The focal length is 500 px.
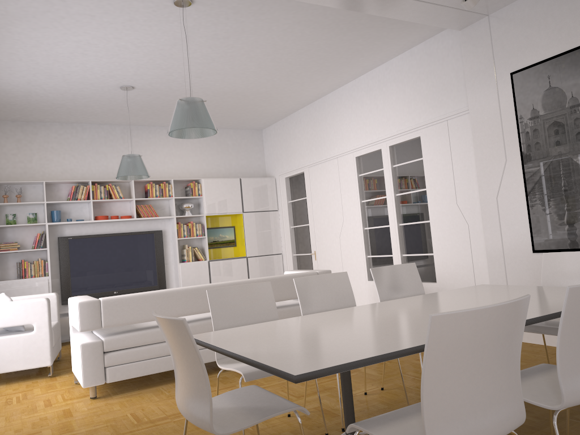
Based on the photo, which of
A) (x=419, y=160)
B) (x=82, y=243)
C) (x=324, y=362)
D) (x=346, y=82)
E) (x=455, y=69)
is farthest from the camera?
(x=82, y=243)

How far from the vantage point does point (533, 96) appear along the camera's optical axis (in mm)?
4752

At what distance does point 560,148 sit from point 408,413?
3524 mm

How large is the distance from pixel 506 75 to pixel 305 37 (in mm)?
2197

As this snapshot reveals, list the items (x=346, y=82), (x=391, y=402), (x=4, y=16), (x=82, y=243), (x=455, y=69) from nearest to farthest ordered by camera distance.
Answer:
1. (x=391, y=402)
2. (x=4, y=16)
3. (x=455, y=69)
4. (x=346, y=82)
5. (x=82, y=243)

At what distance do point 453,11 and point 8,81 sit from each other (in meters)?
5.28

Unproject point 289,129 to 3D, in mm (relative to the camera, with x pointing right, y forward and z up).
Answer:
(-16, 9174, 1406)

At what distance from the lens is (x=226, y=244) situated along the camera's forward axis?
9377 mm

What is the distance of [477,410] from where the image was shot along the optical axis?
1645 millimetres

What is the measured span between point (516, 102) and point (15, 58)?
5351 mm

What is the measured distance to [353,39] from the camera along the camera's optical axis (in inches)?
233

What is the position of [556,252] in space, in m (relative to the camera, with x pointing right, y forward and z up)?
(2.00, 3.76, -0.34)

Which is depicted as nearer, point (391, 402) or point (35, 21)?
point (391, 402)

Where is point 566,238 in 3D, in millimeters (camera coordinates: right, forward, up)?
(2492, 4532, -282)

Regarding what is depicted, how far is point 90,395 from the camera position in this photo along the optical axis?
4.32m

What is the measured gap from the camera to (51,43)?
17.4ft

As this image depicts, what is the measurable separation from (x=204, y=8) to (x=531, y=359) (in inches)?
172

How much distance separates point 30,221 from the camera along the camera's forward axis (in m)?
7.81

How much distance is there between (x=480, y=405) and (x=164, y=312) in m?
3.48

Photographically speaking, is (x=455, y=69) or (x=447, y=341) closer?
(x=447, y=341)

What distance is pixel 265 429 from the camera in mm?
3254

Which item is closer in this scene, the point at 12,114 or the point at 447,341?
the point at 447,341

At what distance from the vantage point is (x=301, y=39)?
579 cm
